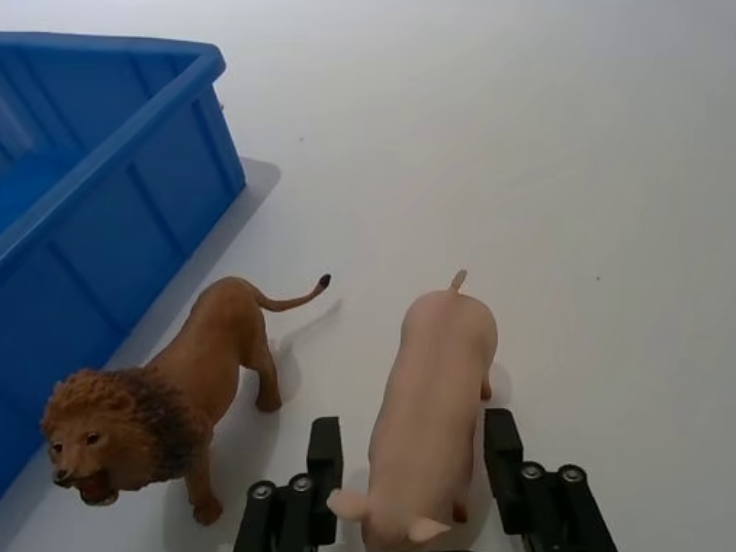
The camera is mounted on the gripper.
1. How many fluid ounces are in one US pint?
There are 16 US fluid ounces in one US pint.
2. How far away from the viewer does the surface at (154, 196) sit? Round it.
Approx. 25cm.
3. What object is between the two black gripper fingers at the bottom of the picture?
A toy pig
4. what's the real distance the pale pink pig located at (428, 403) to the box located at (82, 231)
Round it.
Approx. 14cm.
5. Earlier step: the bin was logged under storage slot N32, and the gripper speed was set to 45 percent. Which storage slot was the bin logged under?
Slot N32
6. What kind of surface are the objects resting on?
They are resting on a plain, smooth white surface.
7. Judging from the image, how far is the surface at (717, 523) from the brown maned lion located at (167, 403)? Round it.
Approx. 16cm.
8. distance the surface at (462, 458) and the surface at (154, 196)
Round it.
Approx. 17cm.
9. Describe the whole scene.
A toy lion with its mouth open and a pink toy pig stand on a white surface. A blue plastic bin sits at the left, and the black fingers of a gripper are on either side of the pig.
